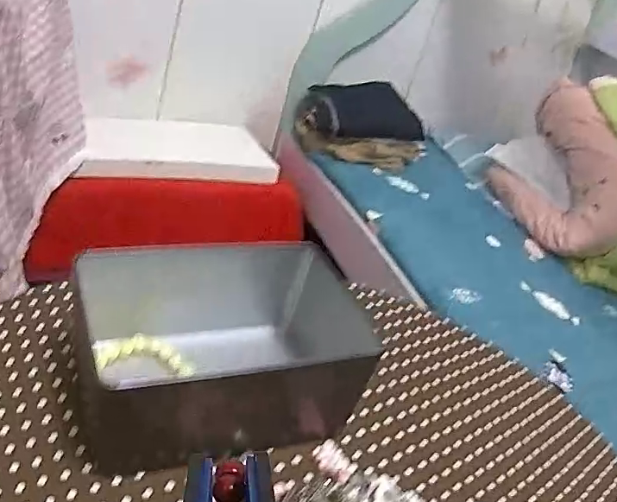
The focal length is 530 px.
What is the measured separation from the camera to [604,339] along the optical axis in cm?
113.6

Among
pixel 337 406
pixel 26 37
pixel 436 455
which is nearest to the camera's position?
pixel 337 406

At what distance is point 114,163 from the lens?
1.223m

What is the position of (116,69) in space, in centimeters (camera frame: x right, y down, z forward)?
(-52.1, -53.2, 139.0)

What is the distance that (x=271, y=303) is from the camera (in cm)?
34.3

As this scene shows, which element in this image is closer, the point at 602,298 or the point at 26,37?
the point at 26,37

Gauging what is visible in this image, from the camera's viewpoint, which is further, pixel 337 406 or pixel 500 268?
pixel 500 268

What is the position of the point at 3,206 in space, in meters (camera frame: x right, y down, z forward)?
(-0.436, -0.077, 0.682)

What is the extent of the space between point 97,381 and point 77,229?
3.716ft

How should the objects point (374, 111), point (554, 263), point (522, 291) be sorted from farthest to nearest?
1. point (374, 111)
2. point (554, 263)
3. point (522, 291)

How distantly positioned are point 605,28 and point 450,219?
4.198ft

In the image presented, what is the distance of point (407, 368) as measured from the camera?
36.8 centimetres

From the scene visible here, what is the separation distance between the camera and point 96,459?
22.5 centimetres

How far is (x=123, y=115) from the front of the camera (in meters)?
1.475

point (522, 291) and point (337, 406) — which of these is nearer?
point (337, 406)

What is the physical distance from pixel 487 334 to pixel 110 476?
875 mm

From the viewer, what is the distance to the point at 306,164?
1529 mm

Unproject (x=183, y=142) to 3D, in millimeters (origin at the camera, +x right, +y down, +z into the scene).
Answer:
(-332, -303, 1414)

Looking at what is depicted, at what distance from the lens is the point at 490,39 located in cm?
175.3

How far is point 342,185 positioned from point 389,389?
1064 millimetres

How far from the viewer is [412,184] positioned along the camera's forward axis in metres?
1.504

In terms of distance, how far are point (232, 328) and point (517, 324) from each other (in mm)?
868

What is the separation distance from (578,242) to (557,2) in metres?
1.032
